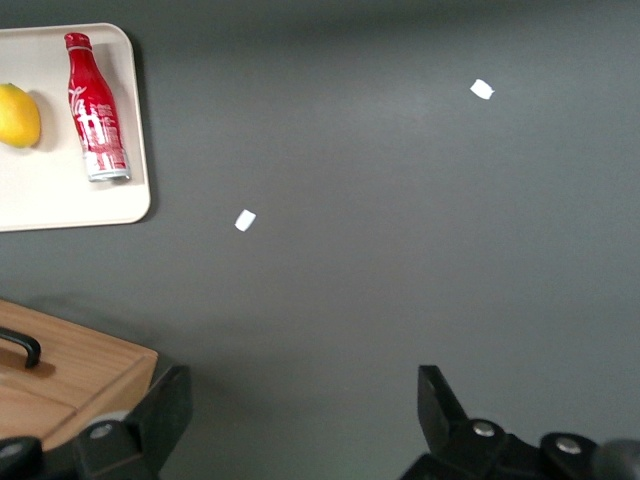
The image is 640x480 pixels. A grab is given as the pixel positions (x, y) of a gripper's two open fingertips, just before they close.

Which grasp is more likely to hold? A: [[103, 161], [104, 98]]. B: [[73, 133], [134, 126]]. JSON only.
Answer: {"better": "B", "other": "too_narrow"}

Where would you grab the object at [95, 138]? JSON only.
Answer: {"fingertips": [[69, 116], [129, 105]]}

